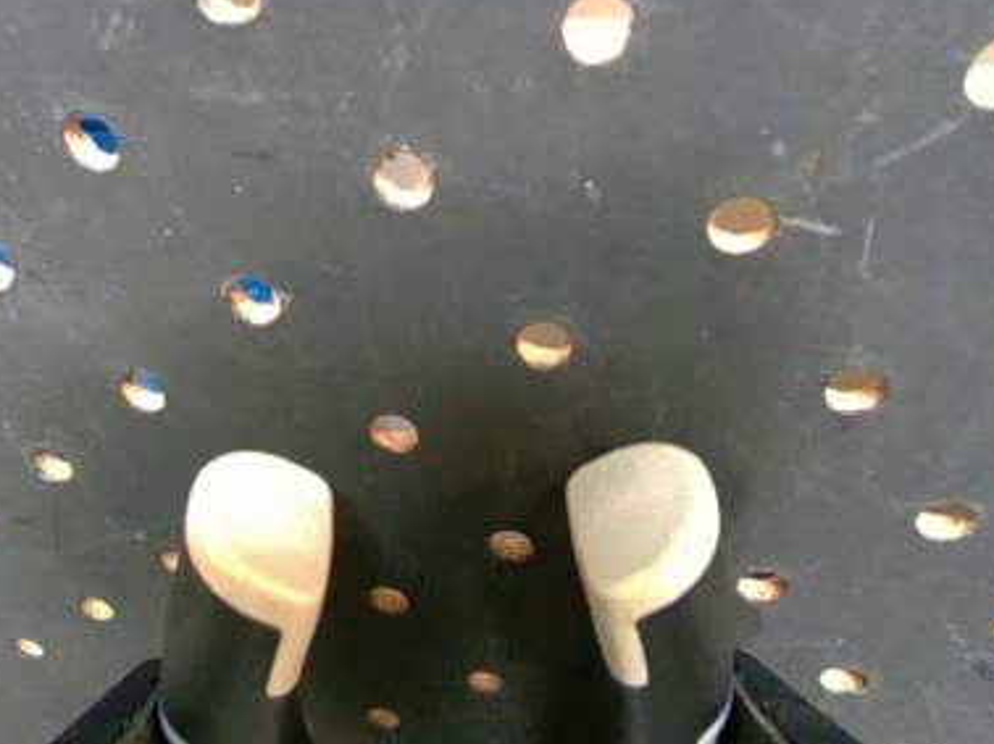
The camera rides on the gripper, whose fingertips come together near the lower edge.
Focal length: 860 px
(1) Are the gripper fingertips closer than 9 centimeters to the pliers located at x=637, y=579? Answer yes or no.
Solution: Yes.
